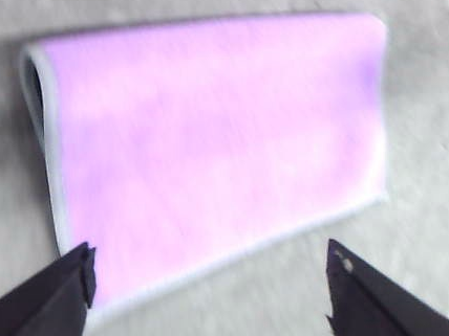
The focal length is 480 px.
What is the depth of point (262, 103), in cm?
27.4
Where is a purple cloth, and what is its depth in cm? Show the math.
Pixel: (212, 138)
Edge pixels: (196, 20), (246, 253)
Size in pixels = √((246 - 196)² + (253 - 20)²) = 238 px
True size ≈ 13.0 cm
Distance = focal length · true size / size in pixels = 480 · 13.0 / 238 = 26.2 cm
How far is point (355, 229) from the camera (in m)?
0.33
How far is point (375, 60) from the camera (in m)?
0.34
